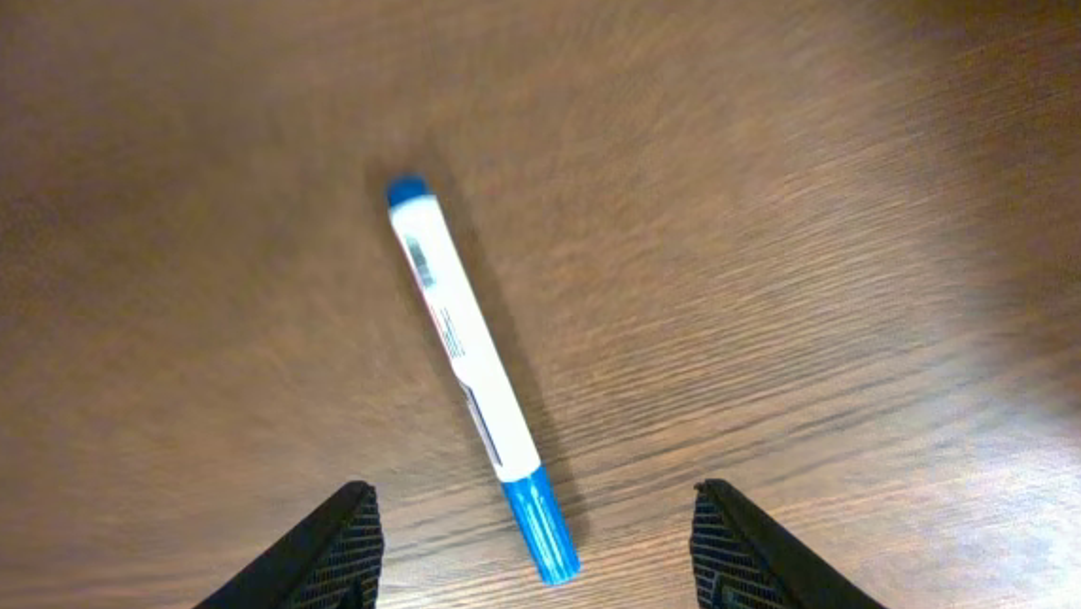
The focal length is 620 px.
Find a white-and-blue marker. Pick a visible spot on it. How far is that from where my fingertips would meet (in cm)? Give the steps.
Where the fingertips would meet: at (536, 512), depth ≈ 9.5 cm
White-and-blue marker: at (418, 224), depth ≈ 18.8 cm
Ahead = object depth − fingertip depth = 18.8 − 9.5 = 9.3 cm
Right of the fingertips ≈ -3.7 cm
Down from the fingertips ≈ -5.5 cm
Total distance = √(ahead² + right² + down²) = √(9.3² + (-3.7)² + (-5.5)²) = 11.4 cm
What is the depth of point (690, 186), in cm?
19.4
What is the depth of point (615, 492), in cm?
20.8
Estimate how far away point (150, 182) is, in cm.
21.3
